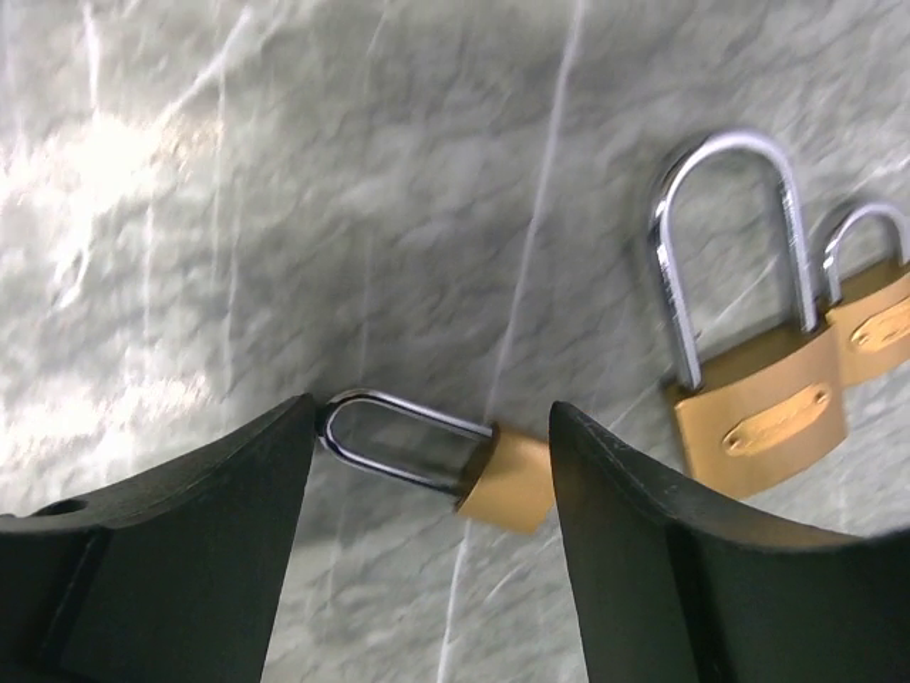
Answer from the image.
- Which is nearer to bumping into the bottom border of the picture: the steel shackle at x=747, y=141 or the brass padlock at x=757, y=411?
- The brass padlock.
- Going from the bottom of the image toward the top, which do you get to later: the steel shackle or the brass padlock?
- The steel shackle.
- Were the steel shackle exchanged with an item placed at the very middle of the picture, in which direction, right or left, would the steel shackle be carried?
- Left.
